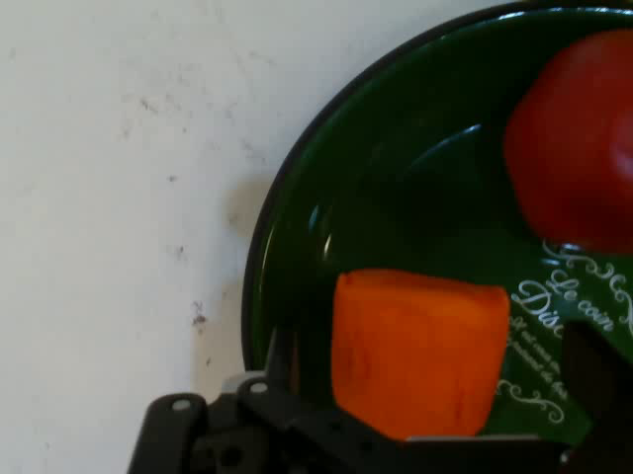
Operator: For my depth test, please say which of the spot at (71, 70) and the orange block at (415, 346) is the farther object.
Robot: the spot at (71, 70)
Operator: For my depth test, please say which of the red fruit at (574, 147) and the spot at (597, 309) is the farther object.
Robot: the spot at (597, 309)
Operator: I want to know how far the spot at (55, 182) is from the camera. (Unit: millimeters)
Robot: 270 mm
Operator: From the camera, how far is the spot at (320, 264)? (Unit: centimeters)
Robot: 24.2 cm
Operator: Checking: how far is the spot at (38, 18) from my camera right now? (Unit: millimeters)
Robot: 279 mm
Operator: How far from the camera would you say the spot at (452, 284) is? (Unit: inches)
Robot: 7.5 in
